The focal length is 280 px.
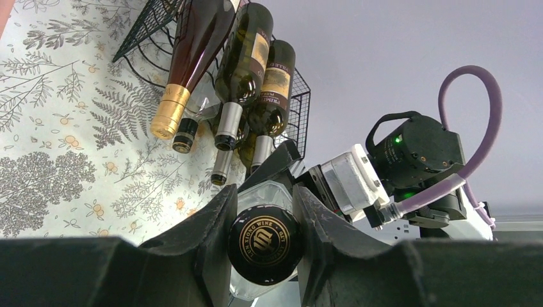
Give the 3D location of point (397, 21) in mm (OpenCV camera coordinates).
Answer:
(294, -318, 641)

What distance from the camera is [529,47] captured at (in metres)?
0.582

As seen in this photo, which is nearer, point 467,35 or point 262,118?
point 262,118

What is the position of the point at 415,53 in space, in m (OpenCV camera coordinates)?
(0.345, -0.250, 0.661)

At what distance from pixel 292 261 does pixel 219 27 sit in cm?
36.8

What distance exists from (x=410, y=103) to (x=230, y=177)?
0.506m

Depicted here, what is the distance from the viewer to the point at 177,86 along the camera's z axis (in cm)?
32.9

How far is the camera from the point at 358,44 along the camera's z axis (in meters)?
0.695

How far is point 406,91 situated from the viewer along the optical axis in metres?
0.710

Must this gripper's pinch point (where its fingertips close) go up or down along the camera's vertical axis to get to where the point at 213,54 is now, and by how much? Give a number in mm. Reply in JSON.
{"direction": "up", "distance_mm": 161}

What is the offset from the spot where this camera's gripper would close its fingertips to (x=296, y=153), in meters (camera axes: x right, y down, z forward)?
(0.025, -0.022, 0.109)

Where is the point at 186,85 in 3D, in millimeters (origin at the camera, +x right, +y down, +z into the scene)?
(-106, -88, 338)

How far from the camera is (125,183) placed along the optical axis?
1.328ft

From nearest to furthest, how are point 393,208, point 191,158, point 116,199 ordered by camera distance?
point 393,208 < point 116,199 < point 191,158

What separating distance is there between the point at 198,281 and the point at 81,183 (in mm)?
376

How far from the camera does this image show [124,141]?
415 mm

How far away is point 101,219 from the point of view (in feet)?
1.213

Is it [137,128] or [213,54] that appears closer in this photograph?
[213,54]

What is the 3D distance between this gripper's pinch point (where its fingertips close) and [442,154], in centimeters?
18.4

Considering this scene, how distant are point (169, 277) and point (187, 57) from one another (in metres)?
0.341

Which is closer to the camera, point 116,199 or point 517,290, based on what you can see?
point 517,290

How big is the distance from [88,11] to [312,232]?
0.482 m

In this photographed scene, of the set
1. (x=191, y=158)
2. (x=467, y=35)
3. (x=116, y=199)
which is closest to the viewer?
(x=116, y=199)

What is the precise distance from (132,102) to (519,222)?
0.992 m

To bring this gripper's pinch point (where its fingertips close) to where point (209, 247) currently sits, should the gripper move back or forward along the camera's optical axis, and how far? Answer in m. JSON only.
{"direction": "back", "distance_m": 0.078}

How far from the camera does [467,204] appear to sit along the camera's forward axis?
1.180 ft

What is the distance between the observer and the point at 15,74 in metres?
0.317
